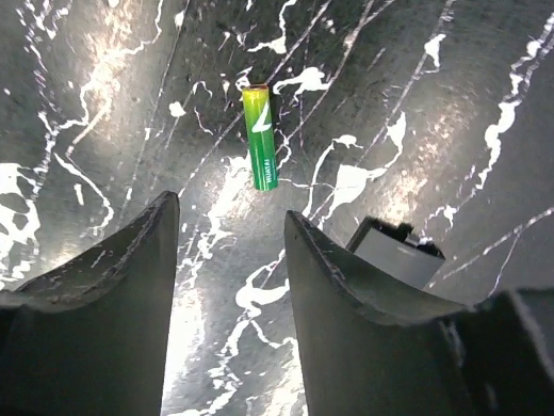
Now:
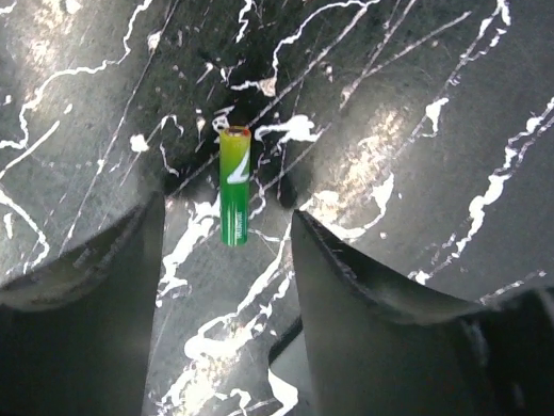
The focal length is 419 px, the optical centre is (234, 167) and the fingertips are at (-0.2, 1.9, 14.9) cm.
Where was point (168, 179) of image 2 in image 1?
[204, 138]
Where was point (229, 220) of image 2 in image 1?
[259, 167]
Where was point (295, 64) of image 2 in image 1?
[299, 22]
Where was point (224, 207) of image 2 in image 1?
[253, 157]
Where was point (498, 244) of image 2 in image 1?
[521, 172]
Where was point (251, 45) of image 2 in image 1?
[260, 11]
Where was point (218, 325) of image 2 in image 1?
[264, 273]
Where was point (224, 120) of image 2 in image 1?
[245, 79]
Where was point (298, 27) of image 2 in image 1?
out of view
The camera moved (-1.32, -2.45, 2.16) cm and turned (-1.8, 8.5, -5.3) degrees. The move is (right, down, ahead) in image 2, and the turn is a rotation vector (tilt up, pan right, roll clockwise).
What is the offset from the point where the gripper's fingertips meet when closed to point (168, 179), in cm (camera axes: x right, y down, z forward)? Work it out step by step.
Match in image 1: (204, 138)
Lens distortion: small
Corrected for the turn = (204, 138) rotated by (1.8, -8.5, 5.3) degrees = (144, 118)
Shift in y = 118 - 179 = -61 px
Pixels from centre = 118 - 167 = -49 px
Depth = (focal length * move down - pixels from centre * move ahead) / shift = (419 * (-2.45) - (-49) * 2.16) / (-61) = (-1026.55 - (-105.84)) / (-61) = -920.71 / (-61) = 15.1 cm
Right of the camera = (x - centre x) * depth / focal length = (168 - 234) * 15.1 / 419 = -2.4 cm
Down from the camera = (y - centre y) * depth / focal length = (179 - 167) * 15.1 / 419 = 0.4 cm
Offset = (right, down, depth) - fingertips = (-2.4, 0.4, 15.1) - (-0.2, 1.9, 14.9) = (-2.2, -1.5, 0.2) cm
Would the fingertips close on that exact spot? maybe
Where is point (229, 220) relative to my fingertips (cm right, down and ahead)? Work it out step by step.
Match in image 1: (259, 167)
Lens distortion: small
Corrected for the turn = (259, 167) rotated by (1.8, -8.5, 5.3) degrees = (197, 153)
Shift in y = 153 - 220 = -67 px
Pixels from centre = 153 - 167 = -14 px
Depth = (focal length * move down - pixels from centre * move ahead) / shift = (419 * (-2.45) - (-14) * 2.16) / (-67) = (-1026.55 - (-30.24)) / (-67) = -996.31 / (-67) = 14.9 cm
Right of the camera = (x - centre x) * depth / focal length = (229 - 234) * 14.9 / 419 = -0.2 cm
Down from the camera = (y - centre y) * depth / focal length = (220 - 167) * 14.9 / 419 = 1.9 cm
Offset = (right, down, depth) - fingertips = (-0.2, 1.9, 14.9) - (-0.2, 1.9, 14.9) = (0.0, 0.0, 0.0) cm
Would the fingertips close on that exact spot? yes
